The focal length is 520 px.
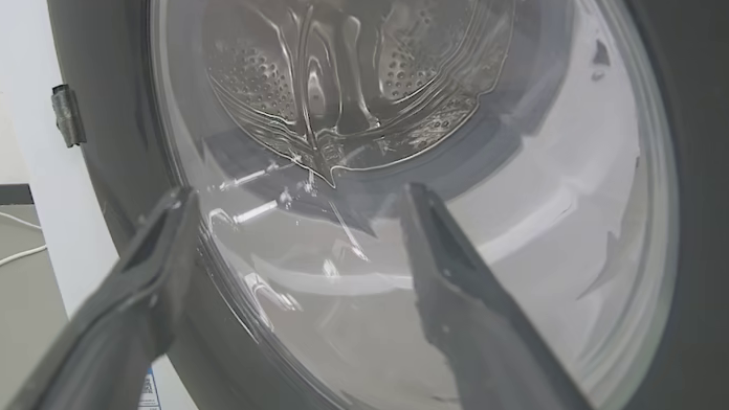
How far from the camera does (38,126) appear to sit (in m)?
0.394

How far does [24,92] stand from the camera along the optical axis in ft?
1.244

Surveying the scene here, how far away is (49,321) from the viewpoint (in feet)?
2.588

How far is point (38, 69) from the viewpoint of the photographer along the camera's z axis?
369mm

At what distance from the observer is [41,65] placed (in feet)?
1.205

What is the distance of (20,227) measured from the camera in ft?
3.283

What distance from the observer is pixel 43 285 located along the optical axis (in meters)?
0.858

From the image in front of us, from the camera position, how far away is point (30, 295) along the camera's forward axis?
83.7 centimetres

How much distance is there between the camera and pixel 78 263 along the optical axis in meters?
0.473

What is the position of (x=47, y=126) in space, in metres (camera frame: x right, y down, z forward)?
(-0.263, -0.065, 0.394)
